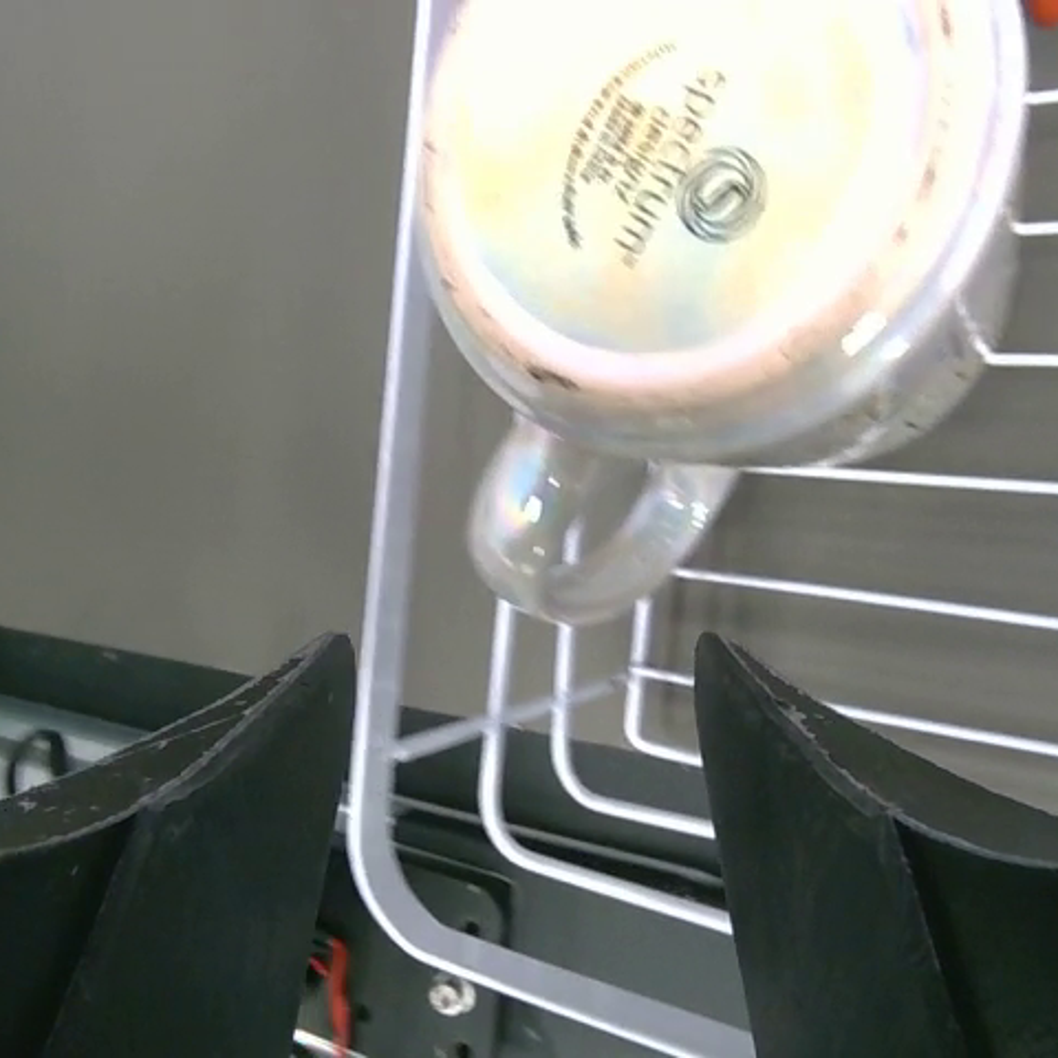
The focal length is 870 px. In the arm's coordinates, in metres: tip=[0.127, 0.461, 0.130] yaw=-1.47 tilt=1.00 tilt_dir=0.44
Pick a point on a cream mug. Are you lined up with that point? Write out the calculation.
Cream mug: at (717, 221)
Where the gripper would land, going straight down: (704, 622)
Gap right in the picture ≈ 0.041 m
Gap up in the picture ≈ 0.060 m
Picture right, in the arm's axes = (cos(yaw), sin(yaw)) = (cos(-1.47), sin(-1.47)) = (0.101, -0.995)
Picture up, in the arm's axes = (-sin(yaw), cos(yaw)) = (0.995, 0.101)
Move = gap right · picture right + gap up · picture up = 0.041 · (0.101, -0.995) + 0.060 · (0.995, 0.101) = (0.064, -0.035) m
Goal = tip + move = (0.127, 0.461) + (0.064, -0.035) = (0.191, 0.426) m
Distance to move = √(0.064² + (-0.035)²) = 0.073 m
Lined up (within 0.02 m)? 0.073 ≥ 0.02, so no
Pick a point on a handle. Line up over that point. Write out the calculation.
Handle: at (532, 494)
Where the gripper would land, going straight down: (704, 622)
Gap right in the picture ≈ 0.002 m
Gap up in the picture ≈ 0.028 m
Picture right, in the arm's axes = (cos(yaw), sin(yaw)) = (cos(-1.47), sin(-1.47)) = (0.101, -0.995)
Picture up, in the arm's axes = (-sin(yaw), cos(yaw)) = (0.995, 0.101)
Move = gap right · picture right + gap up · picture up = 0.002 · (0.101, -0.995) + 0.028 · (0.995, 0.101) = (0.028, 0.001) m
Goal = tip + move = (0.127, 0.461) + (0.028, 0.001) = (0.155, 0.462) m
Distance to move = √(0.028² + 0.001²) = 0.028 m
Lined up before moving (within 0.02 m)? 0.028 ≥ 0.02, so no
